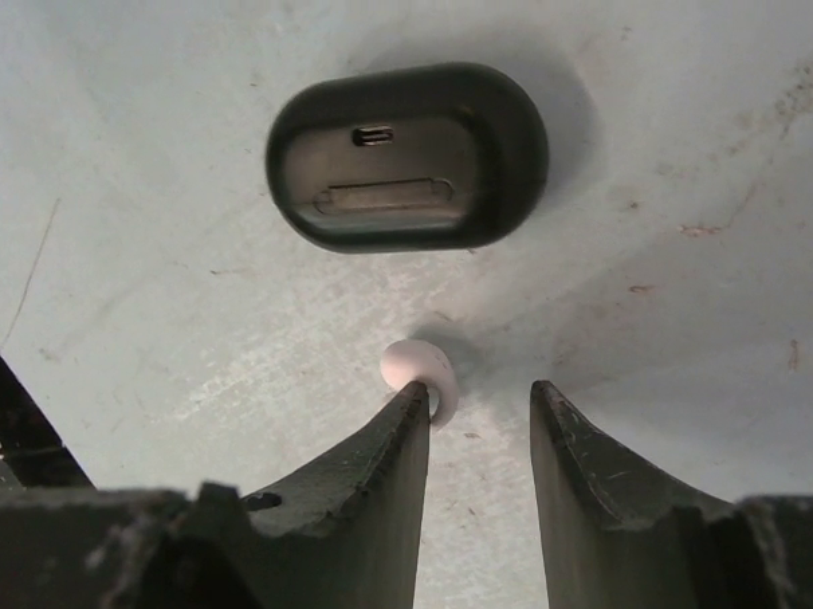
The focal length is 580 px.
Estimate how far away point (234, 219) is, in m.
0.17
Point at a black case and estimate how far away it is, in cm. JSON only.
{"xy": [407, 157], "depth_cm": 12.0}
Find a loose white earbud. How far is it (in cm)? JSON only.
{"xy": [416, 368], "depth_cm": 15.5}
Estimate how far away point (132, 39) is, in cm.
15.7
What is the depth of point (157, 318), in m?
0.19
